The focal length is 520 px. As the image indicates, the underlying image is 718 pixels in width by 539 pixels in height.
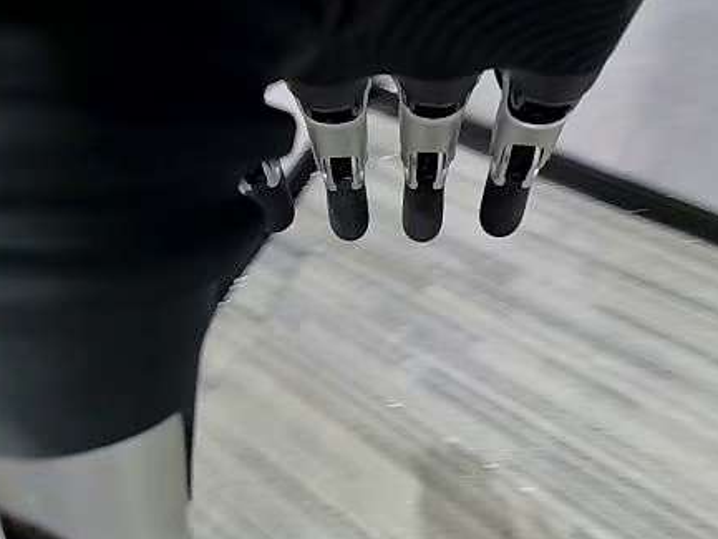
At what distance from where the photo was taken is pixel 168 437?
7.8 cm

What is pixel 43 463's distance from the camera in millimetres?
65

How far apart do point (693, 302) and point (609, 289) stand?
3.96 inches

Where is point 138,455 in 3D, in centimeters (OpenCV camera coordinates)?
(-3.1, 2.6, 7.3)

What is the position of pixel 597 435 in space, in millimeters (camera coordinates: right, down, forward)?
(289, 200, 610)

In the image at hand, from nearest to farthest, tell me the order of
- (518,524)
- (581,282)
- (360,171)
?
(360,171)
(518,524)
(581,282)

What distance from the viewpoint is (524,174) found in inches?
6.13

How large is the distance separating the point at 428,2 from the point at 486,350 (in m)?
0.655

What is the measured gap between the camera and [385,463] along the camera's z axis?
0.649 metres

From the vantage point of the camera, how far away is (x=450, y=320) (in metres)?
0.721

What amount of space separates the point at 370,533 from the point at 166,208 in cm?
63.9

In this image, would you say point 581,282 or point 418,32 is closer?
point 418,32

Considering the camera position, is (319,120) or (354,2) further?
(319,120)

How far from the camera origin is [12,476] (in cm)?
6.6

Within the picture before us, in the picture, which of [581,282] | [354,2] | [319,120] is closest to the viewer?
[354,2]

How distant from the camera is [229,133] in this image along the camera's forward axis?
6.9 cm

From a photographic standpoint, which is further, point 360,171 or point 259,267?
point 259,267

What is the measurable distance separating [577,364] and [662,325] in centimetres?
11.6

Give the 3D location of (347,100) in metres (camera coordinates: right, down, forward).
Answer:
(-0.003, -0.038, 0.128)

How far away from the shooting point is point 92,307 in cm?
6.3

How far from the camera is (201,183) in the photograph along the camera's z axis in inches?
2.74

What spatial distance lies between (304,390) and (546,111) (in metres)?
0.642

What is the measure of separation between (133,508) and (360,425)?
630 millimetres
